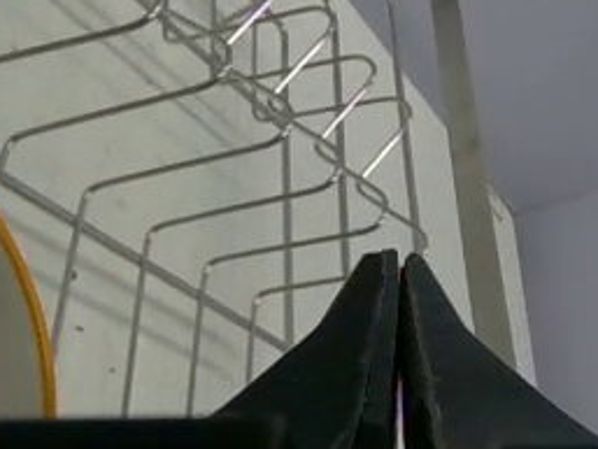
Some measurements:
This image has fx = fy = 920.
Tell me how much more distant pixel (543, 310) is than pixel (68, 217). roughly 480mm
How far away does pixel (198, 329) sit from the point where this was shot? roughly 138mm
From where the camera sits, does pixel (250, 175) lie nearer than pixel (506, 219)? yes
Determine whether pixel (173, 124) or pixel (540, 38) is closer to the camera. pixel (173, 124)
